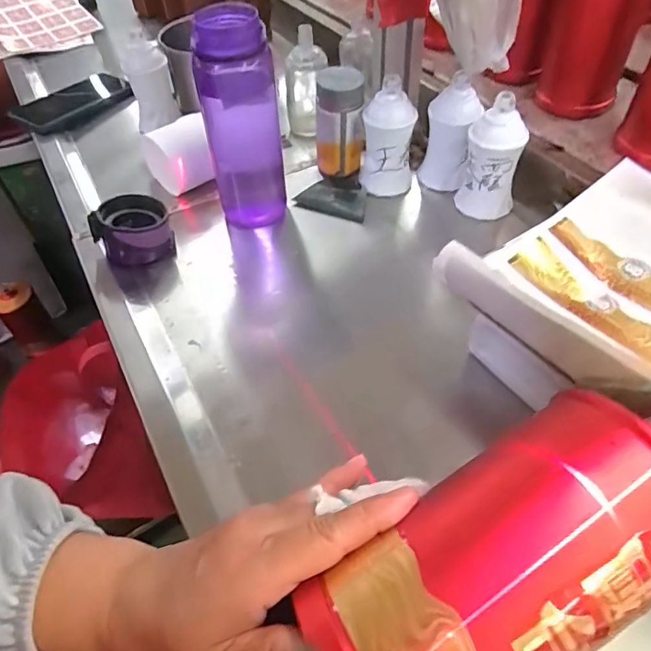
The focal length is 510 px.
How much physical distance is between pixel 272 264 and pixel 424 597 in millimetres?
462

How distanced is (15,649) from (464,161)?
538 millimetres

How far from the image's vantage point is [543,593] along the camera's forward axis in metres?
0.192

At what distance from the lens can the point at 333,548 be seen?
8.74 inches

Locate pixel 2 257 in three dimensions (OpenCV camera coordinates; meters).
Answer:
(-0.885, -0.185, 1.382)

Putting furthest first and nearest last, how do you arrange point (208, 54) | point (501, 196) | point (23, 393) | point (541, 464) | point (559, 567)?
point (23, 393) > point (501, 196) > point (208, 54) > point (541, 464) > point (559, 567)

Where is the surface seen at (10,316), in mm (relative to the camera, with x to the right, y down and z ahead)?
(-713, -20, 1143)

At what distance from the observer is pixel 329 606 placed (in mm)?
210

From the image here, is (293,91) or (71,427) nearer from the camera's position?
(293,91)

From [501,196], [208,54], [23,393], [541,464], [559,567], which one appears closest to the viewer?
[559,567]

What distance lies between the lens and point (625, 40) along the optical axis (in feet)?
1.812

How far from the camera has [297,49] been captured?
0.599 metres

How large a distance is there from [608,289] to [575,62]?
332 millimetres

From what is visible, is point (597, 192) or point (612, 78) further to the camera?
point (612, 78)

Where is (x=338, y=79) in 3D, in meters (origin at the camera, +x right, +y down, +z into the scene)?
(0.013, -0.262, 0.541)

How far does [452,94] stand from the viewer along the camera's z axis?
0.514 meters

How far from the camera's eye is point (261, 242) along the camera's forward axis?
548 mm

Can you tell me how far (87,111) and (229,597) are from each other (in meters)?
0.706

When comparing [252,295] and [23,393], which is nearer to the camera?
[252,295]

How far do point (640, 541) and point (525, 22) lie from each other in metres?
0.659

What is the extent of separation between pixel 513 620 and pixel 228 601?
0.112 meters

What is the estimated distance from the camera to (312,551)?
0.221 m

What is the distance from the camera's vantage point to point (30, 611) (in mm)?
240
